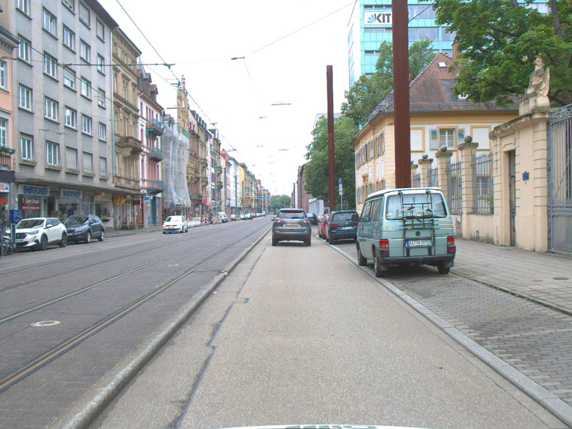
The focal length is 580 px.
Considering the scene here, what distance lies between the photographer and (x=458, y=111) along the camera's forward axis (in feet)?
127

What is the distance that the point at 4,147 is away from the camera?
1340 inches

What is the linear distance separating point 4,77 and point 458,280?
31061 millimetres

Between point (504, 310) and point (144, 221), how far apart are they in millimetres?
59192

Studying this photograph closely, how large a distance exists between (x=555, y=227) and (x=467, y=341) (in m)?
11.1

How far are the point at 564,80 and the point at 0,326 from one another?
19.7m

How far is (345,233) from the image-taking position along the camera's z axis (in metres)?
27.9

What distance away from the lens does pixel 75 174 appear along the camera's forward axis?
147 ft

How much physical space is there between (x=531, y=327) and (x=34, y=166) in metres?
35.8

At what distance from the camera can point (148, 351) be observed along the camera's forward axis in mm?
5989

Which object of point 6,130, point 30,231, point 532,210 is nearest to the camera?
point 532,210

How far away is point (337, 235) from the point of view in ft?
91.7

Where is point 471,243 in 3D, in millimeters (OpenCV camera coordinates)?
(6986, 1066, 21649)

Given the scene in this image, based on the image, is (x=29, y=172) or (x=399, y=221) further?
(x=29, y=172)

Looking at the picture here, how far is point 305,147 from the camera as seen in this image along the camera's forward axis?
217 feet

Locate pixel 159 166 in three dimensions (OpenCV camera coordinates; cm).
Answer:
(-1652, -602, 7580)

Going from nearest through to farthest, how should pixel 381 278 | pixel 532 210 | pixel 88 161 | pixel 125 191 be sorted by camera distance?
pixel 381 278, pixel 532 210, pixel 88 161, pixel 125 191

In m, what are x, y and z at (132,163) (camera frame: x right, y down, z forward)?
(-16.37, -5.25, 62.18)

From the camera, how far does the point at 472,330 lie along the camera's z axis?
762 centimetres

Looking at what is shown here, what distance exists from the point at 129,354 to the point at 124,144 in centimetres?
5494

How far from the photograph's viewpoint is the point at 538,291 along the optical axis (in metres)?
9.83

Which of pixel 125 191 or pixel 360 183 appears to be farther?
pixel 125 191

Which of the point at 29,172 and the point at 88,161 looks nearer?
the point at 29,172
